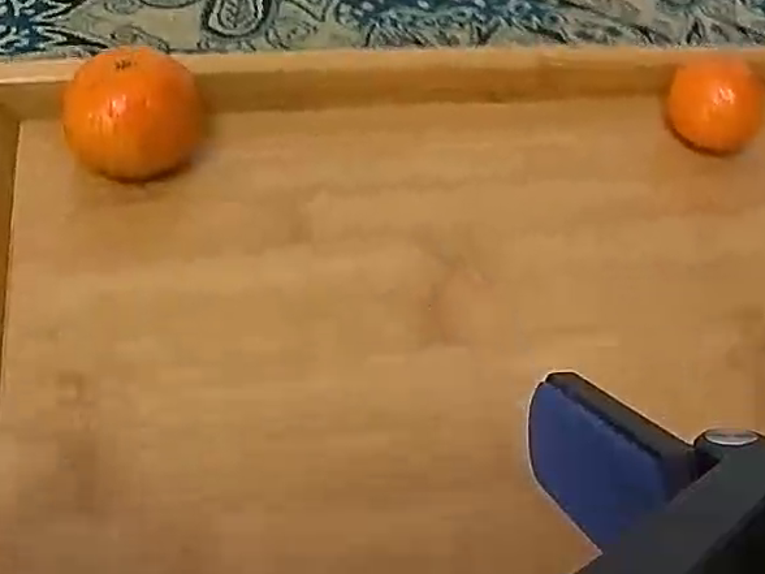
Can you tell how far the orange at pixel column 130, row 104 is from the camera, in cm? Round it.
Roughly 28 cm from the viewpoint.
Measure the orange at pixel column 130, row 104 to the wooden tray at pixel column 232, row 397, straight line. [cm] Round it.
About 9 cm, straight-line.
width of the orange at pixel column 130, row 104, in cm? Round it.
Roughly 4 cm.
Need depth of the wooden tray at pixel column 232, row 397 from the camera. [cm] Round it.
I'd say 24 cm.
